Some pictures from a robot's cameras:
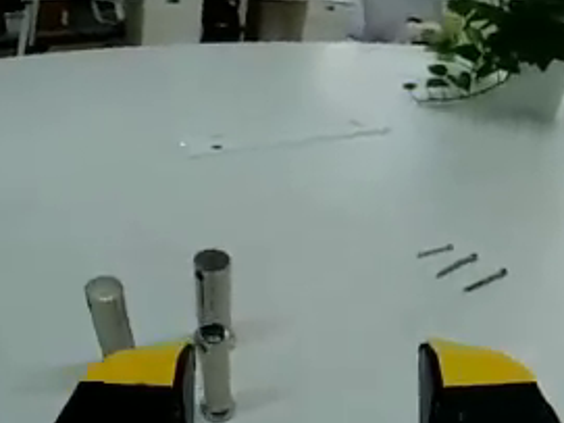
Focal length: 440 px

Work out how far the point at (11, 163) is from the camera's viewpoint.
About 41.5 centimeters from the camera.
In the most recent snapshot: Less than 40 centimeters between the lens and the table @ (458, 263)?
Yes
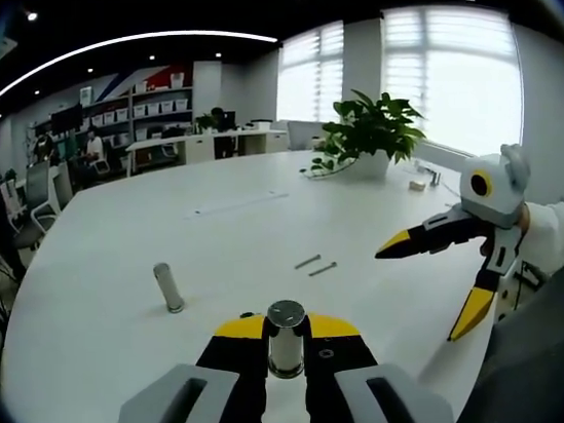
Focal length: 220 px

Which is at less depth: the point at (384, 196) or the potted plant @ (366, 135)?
The point at (384, 196), I think.
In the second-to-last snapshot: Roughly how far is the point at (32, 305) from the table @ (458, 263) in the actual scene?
About 32.5 centimeters.
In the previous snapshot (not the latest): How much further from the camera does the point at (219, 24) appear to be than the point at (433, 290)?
I'd say 309.4 centimeters.
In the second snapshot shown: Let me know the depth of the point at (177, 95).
Depth: 399.7 centimeters.
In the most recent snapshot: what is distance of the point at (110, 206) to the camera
Its depth is about 52.2 centimeters.
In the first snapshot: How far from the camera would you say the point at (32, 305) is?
Looks like 25.8 centimeters.
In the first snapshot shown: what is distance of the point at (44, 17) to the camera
I'd estimate 377.2 centimeters.
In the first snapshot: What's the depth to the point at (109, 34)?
Approximately 374.3 centimeters.
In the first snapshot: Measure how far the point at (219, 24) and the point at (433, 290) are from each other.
I'd say 354.5 centimeters.
